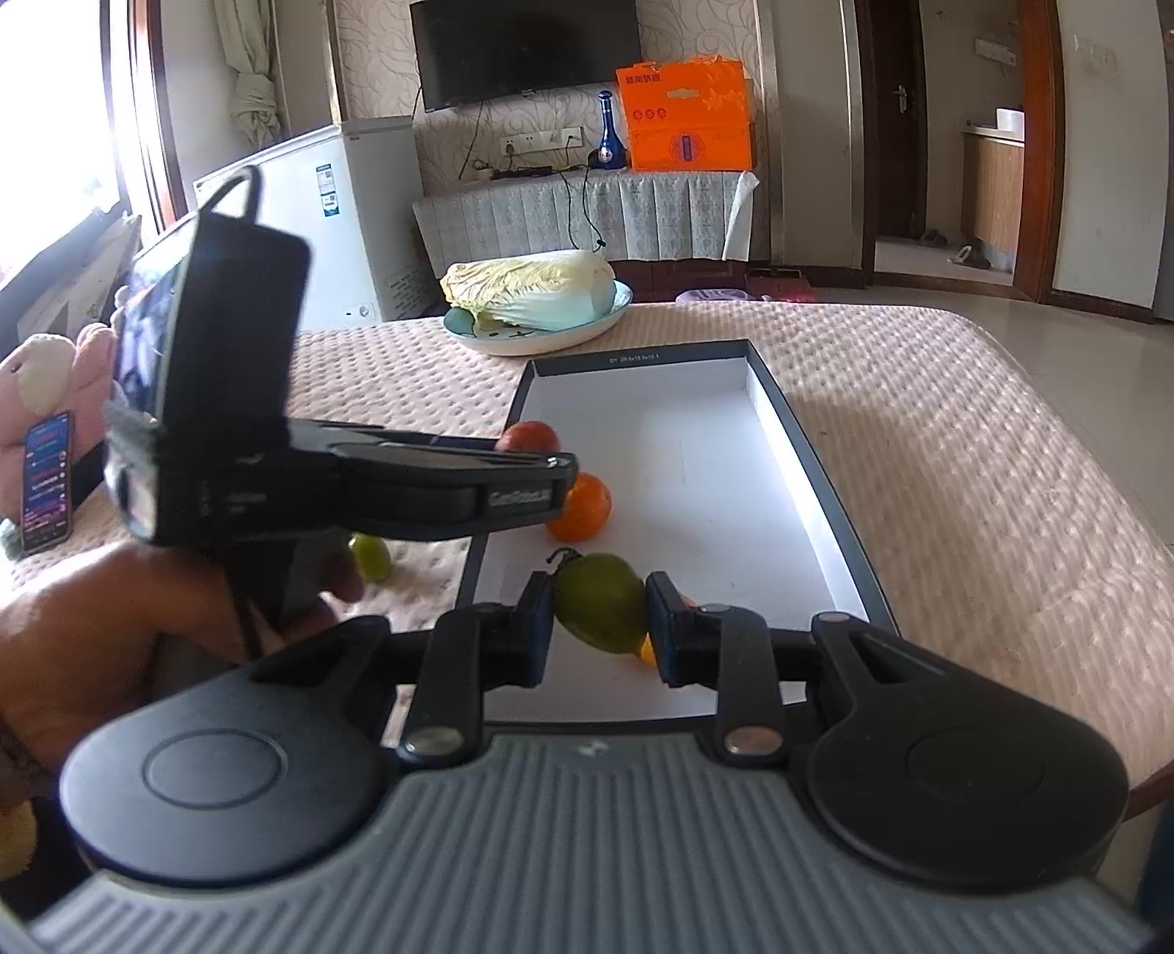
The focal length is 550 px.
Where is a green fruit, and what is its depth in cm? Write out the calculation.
Pixel: (601, 607)
Opposite edges: (600, 552), (600, 649)
Span in pixels = 649 − 552 = 97 px
Actual span ≈ 2.6 cm
Distance = focal length × actual span / span in pixels = 550 × 2.6 / 97 = 14.7 cm
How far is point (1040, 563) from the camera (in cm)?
22.8
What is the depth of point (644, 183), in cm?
162.6
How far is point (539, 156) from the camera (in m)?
2.016
